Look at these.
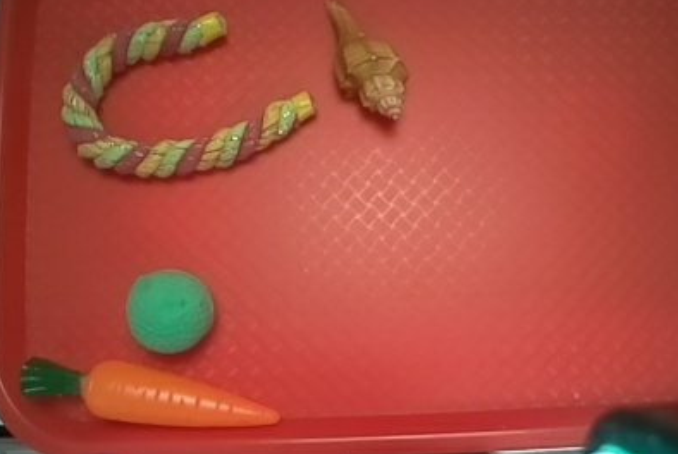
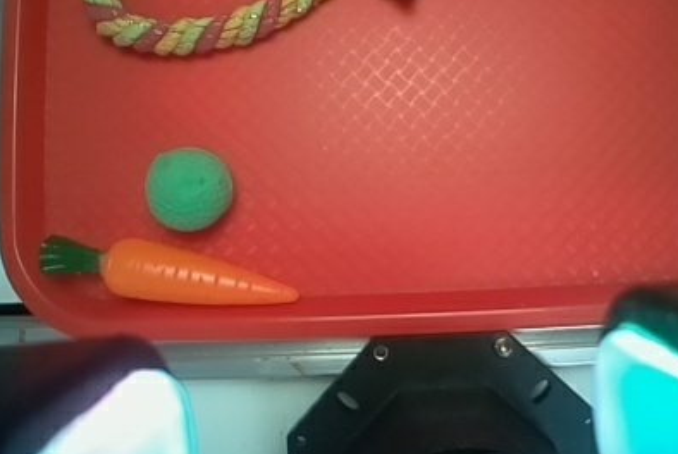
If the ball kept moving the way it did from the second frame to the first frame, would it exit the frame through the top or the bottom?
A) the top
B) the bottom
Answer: B
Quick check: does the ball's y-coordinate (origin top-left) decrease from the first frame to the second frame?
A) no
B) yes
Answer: B
